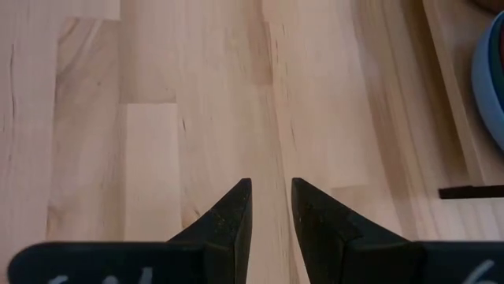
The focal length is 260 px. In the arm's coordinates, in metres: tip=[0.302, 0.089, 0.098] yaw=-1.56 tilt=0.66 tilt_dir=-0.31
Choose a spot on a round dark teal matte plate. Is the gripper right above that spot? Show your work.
Round dark teal matte plate: pixel (496, 63)
Going straight down, the gripper lands at: (230, 199)
Offset right in the picture ≈ 0.219 m
Offset up in the picture ≈ 0.117 m
Picture right, in the arm's axes = (cos(yaw), sin(yaw)) = (cos(-1.56), sin(-1.56)) = (0.011, -1.000)
Picture up, in the arm's axes = (-sin(yaw), cos(yaw)) = (1.000, 0.011)
Move = offset right · picture right + offset up · picture up = 0.219 · (0.011, -1.000) + 0.117 · (1.000, 0.011) = (0.119, -0.218) m
Target = tip + move = (0.302, 0.089) + (0.119, -0.218) = (0.421, -0.129) m
Length of the move = √(0.119² + (-0.218)²) = 0.248 m
Lined up (within 0.02 m)? 0.248 ≥ 0.02, so no
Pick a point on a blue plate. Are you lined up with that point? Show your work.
Blue plate: pixel (487, 101)
Going straight down, the gripper lands at: (230, 199)
Offset right in the picture ≈ 0.222 m
Offset up in the picture ≈ 0.088 m
Picture right, in the arm's axes = (cos(yaw), sin(yaw)) = (cos(-1.56), sin(-1.56)) = (0.011, -1.000)
Picture up, in the arm's axes = (-sin(yaw), cos(yaw)) = (1.000, 0.011)
Move = offset right · picture right + offset up · picture up = 0.222 · (0.011, -1.000) + 0.088 · (1.000, 0.011) = (0.090, -0.221) m
Target = tip + move = (0.302, 0.089) + (0.090, -0.221) = (0.392, -0.132) m
Length of the move = √(0.090² + (-0.221)²) = 0.239 m
Lined up (within 0.02 m)? 0.239 ≥ 0.02, so no
